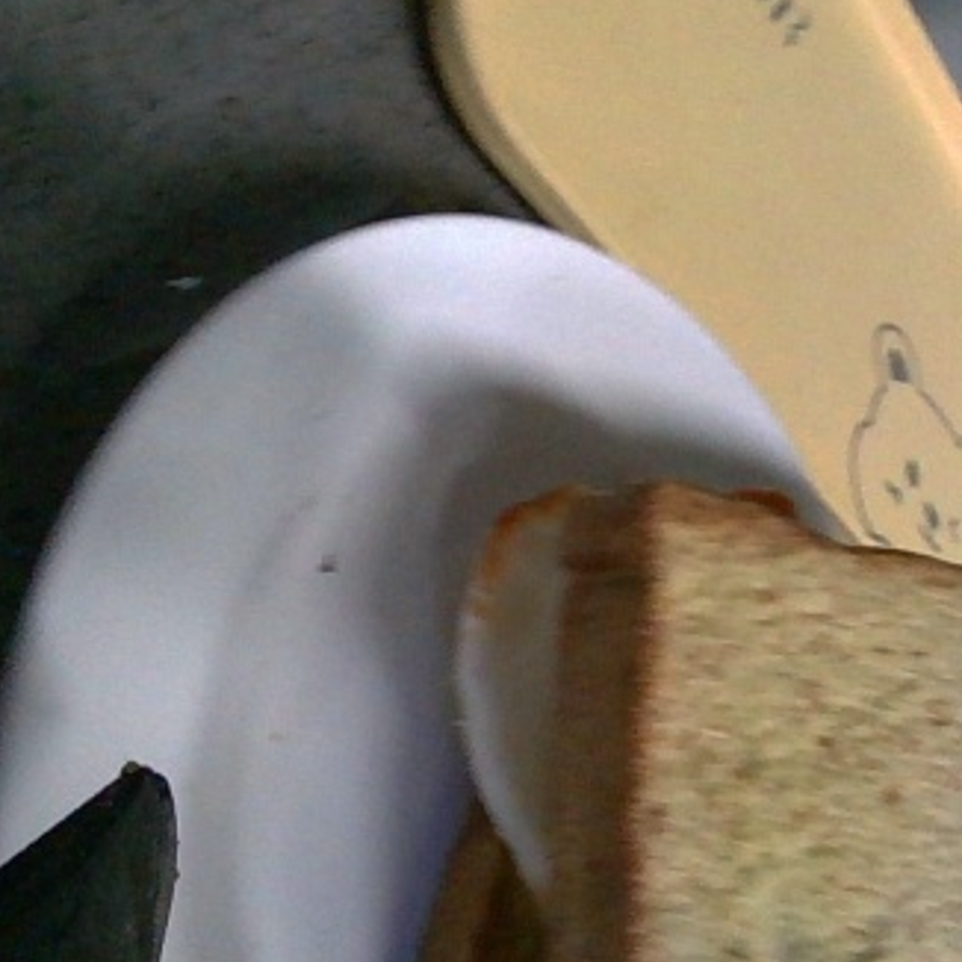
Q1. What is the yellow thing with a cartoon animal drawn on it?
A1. It looks like a smooth, flat yellow board or tray with rounded corners.

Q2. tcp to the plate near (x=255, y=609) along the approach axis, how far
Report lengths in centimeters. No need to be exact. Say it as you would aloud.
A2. Six centimetres

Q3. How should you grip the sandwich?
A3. Gently, so it isn't squashed.

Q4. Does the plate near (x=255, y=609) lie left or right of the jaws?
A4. Left

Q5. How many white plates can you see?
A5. Just one.

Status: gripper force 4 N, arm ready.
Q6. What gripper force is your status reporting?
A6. 4 N

